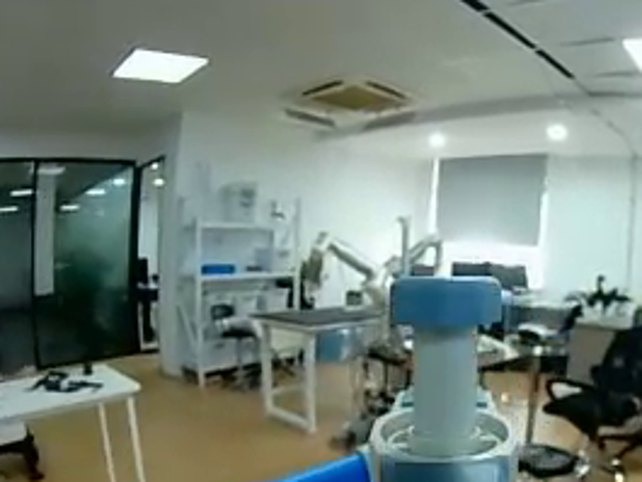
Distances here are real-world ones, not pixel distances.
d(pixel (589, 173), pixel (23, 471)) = 5.8 m.
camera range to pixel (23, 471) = 2.5 m.
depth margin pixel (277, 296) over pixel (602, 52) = 2.5 m.
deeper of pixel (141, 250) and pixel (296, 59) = Pixel (141, 250).
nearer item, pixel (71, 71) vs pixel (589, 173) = Pixel (71, 71).
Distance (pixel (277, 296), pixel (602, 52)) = 3.8 m.
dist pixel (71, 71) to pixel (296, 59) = 1.8 m.
